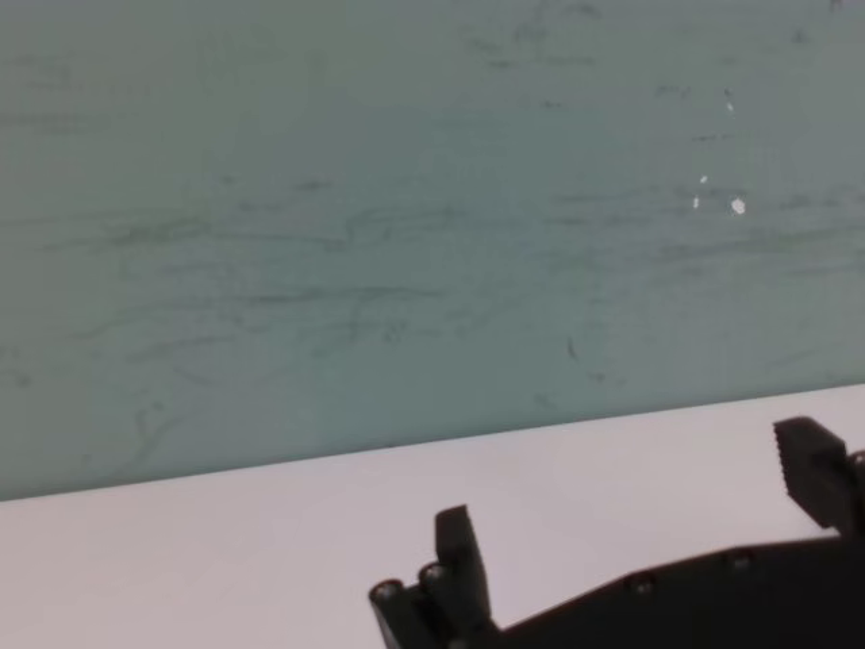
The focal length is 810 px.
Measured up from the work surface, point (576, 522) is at 0.000m.
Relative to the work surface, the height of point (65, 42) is 0.246m.
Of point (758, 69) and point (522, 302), point (758, 69) is higher.
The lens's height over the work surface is 0.203m.
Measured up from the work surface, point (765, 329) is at 0.044m.
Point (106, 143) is 0.194m above the work surface.
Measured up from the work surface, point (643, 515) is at 0.000m.
